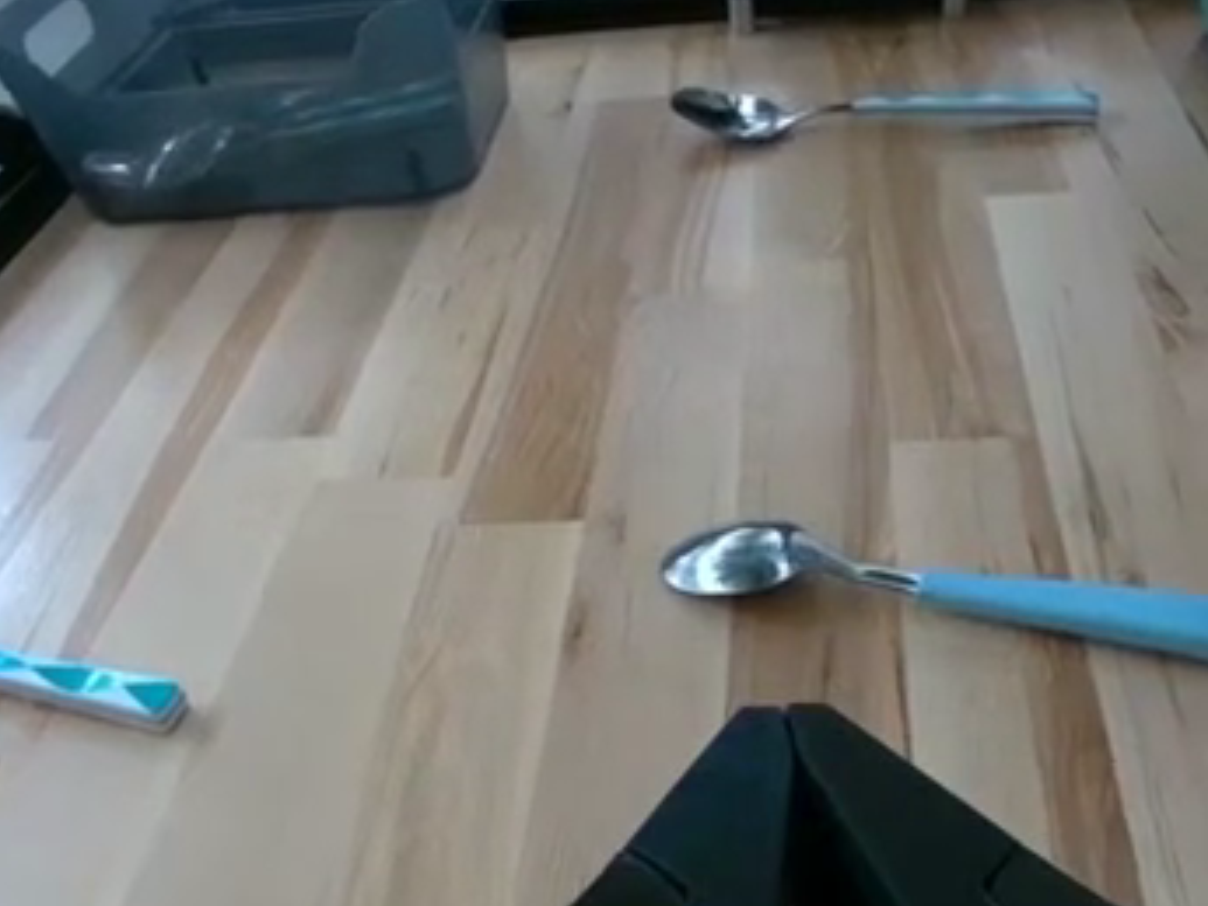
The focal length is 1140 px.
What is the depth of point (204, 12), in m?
0.583
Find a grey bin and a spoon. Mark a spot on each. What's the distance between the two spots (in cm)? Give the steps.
Grey bin: at (306, 96), depth ~ 45.4 cm
Spoon: at (740, 557), depth ~ 30.3 cm
Gap in the image plane ~ 25.1 cm
Depth gap = 45.4 - 30.3 = 15.1 cm
Straight-line distance = sqrt(gap in the image plane**2 + depth gap**2) = sqrt(25.1**2 + 15.1**2) = 29.3 cm
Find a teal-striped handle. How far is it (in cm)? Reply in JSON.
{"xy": [134, 697], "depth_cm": 28.7}
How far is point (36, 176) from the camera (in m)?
0.506
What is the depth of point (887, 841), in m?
0.076
